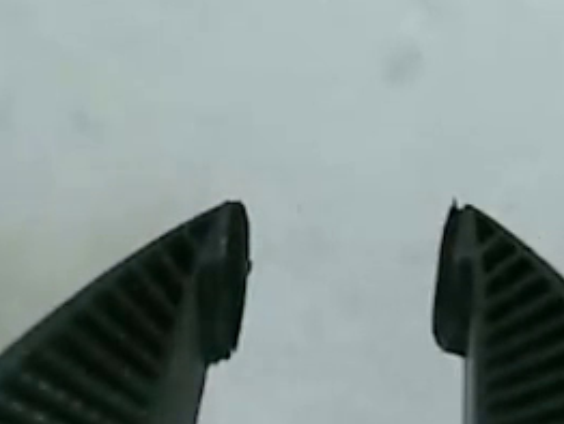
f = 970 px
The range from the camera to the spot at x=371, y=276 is 200 mm.
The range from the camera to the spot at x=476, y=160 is 202 mm.
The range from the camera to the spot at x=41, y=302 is 194 mm.
